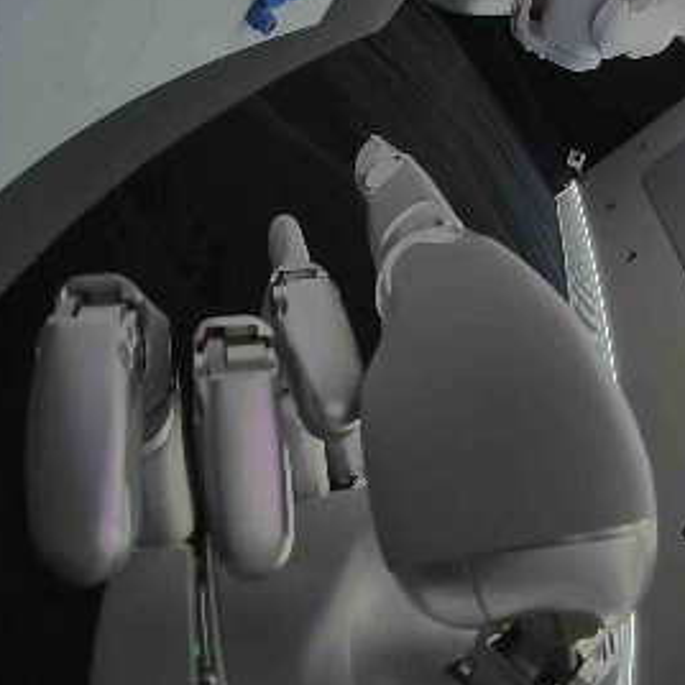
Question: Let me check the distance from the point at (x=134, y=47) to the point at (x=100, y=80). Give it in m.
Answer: about 0.025 meters

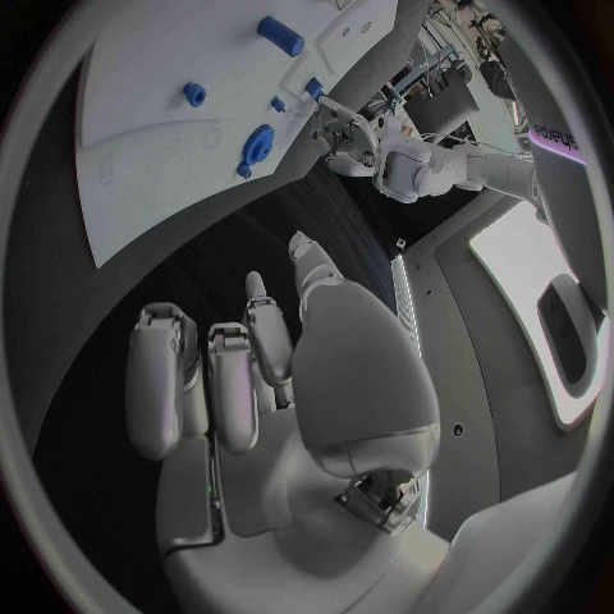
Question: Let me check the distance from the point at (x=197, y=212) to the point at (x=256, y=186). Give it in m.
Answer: about 0.192 meters

